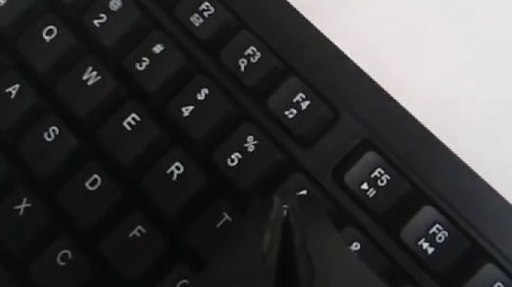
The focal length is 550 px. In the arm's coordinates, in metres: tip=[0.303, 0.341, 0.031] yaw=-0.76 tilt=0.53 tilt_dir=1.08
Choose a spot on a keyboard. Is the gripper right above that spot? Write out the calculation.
Keyboard: at (122, 87)
Where the gripper would land: (294, 254)
Gap right in the picture: about -0.050 m
Gap up in the picture: about 0.045 m
Picture right, in the arm's axes = (cos(yaw), sin(yaw)) = (cos(-0.76), sin(-0.76)) = (0.725, -0.689)
Picture up, in the arm's axes = (-sin(yaw), cos(yaw)) = (0.689, 0.725)
Move = gap right * picture right + gap up * picture up = -0.050 * (0.725, -0.689) + 0.045 * (0.689, 0.725) = (-0.005, 0.067) m
New position = tip + move = (0.303, 0.341) + (-0.005, 0.067) = (0.298, 0.408) m
Distance to move = sqrt((-0.005)^2 + 0.067^2) = 0.067 m
Lined up (within 0.02 m)? 0.067 >= 0.02, so no
